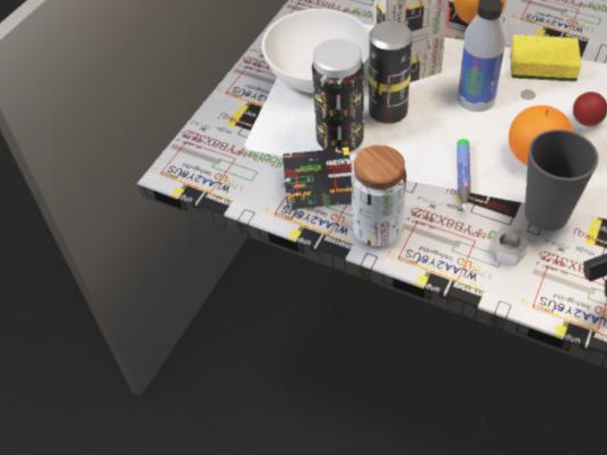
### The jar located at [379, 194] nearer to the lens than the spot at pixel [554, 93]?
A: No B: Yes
B

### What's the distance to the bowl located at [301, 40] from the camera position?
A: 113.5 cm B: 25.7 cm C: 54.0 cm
A

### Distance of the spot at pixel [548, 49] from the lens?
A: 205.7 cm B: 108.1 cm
B

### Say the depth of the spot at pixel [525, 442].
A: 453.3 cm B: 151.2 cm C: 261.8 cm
B

